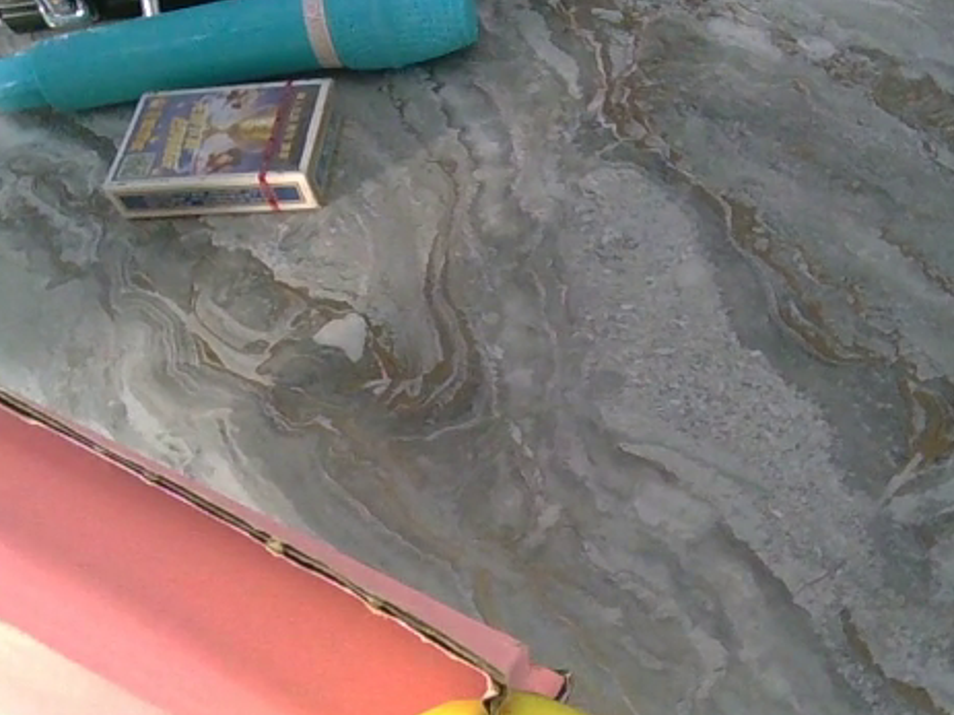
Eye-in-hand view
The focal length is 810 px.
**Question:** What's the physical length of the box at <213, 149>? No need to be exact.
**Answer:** 92 millimeters

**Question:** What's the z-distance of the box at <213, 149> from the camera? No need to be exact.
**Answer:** 330 millimeters

